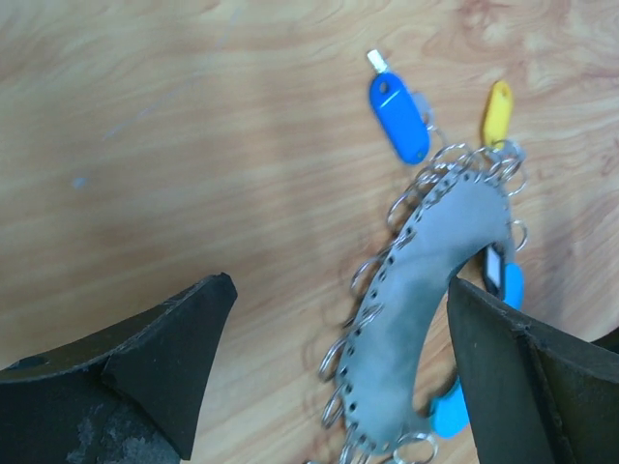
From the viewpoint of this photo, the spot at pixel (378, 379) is 204 mm away.
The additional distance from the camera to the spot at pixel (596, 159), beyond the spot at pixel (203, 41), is 203 mm.
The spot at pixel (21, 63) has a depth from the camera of 124 mm.
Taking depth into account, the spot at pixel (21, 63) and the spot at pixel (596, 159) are 411 mm apart.
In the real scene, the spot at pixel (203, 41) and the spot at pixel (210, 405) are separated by 134 mm, point to point.
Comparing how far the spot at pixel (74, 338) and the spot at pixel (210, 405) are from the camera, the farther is the spot at pixel (210, 405).
